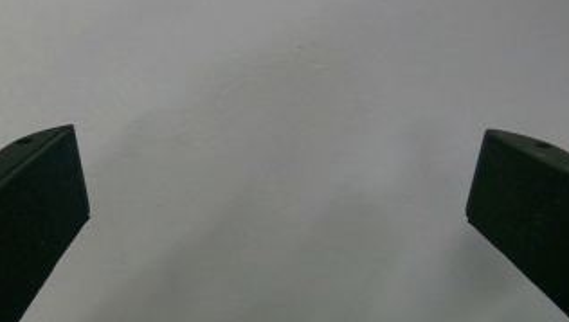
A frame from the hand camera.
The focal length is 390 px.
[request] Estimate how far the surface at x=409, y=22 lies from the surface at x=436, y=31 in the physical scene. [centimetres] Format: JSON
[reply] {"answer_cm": 1.0}
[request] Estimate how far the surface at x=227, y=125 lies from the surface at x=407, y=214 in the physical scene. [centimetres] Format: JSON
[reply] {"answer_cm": 6.8}
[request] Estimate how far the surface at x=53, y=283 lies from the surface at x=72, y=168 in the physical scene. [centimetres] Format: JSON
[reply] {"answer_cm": 7.3}
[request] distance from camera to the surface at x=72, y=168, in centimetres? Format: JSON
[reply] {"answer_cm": 7.3}
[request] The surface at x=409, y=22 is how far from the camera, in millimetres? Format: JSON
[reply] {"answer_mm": 152}
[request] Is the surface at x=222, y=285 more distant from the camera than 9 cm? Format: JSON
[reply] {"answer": true}
